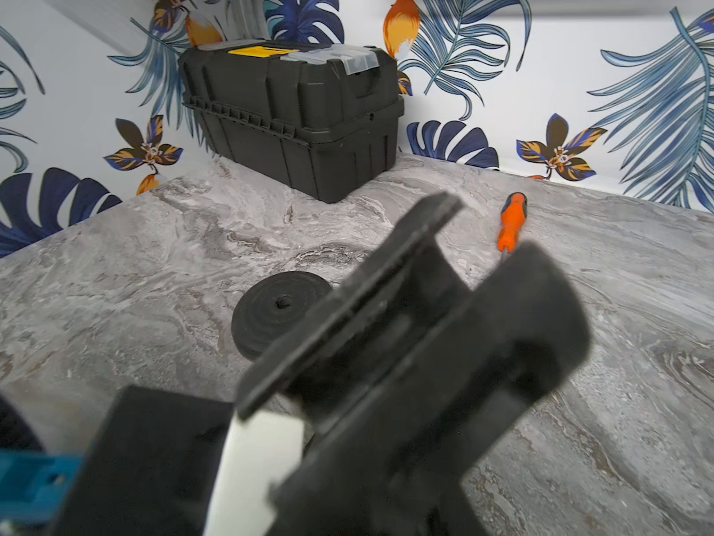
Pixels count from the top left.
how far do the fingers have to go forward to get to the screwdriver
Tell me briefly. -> Approximately 12.9 inches.
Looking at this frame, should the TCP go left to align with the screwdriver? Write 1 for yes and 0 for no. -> 0
